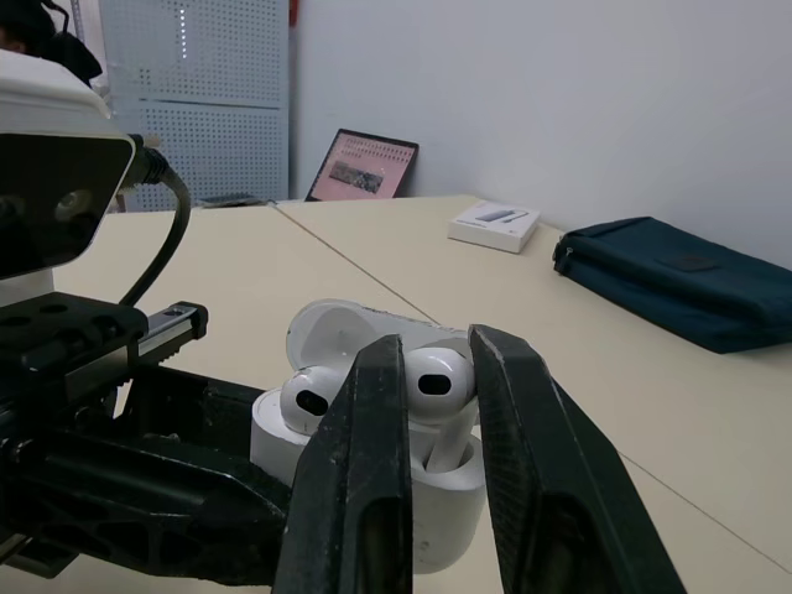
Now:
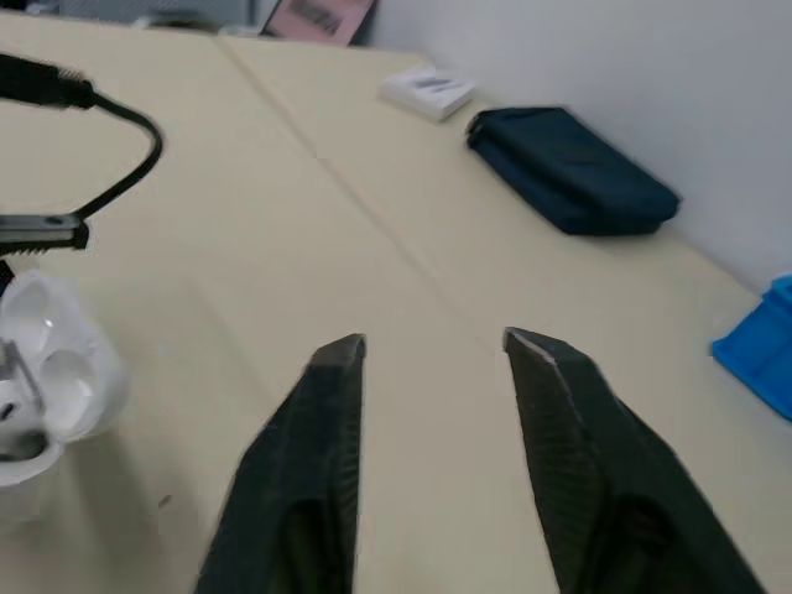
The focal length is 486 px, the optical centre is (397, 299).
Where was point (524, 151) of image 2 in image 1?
[633, 267]
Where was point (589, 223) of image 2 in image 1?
[743, 335]
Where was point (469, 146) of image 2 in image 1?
[559, 273]
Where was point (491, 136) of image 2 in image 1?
[584, 257]
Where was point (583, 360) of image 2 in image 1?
on the gripper
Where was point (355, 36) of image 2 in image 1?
[398, 190]
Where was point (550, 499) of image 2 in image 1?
on the gripper
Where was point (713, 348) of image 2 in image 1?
out of view
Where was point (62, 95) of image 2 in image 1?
moved
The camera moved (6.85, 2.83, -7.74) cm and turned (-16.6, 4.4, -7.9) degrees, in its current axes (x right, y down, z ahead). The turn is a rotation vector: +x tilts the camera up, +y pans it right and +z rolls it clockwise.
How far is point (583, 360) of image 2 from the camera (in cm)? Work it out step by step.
In image 1: it moves with the camera, so can't triangulate
Estimated depth ≈ 7.6 cm
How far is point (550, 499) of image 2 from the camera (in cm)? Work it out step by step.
In image 1: it moves with the camera, so can't triangulate
Estimated depth ≈ 7.3 cm
